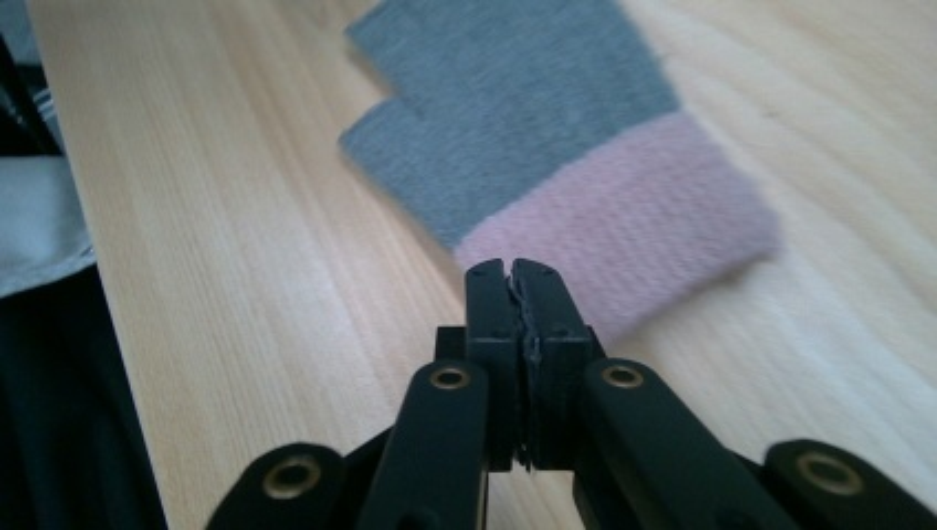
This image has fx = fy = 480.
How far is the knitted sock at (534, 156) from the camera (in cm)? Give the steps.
True span ≈ 9.0 cm
Edges: (433, 231), (656, 67)
Span in the image = √((656 - 433)² + (231 - 67)²) = 277 px
Depth = focal length × true span / span in the image = 480 × 9.0 / 277 = 15.6 cm
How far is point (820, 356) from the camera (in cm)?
13.0
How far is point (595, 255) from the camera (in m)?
0.133
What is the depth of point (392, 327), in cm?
15.6
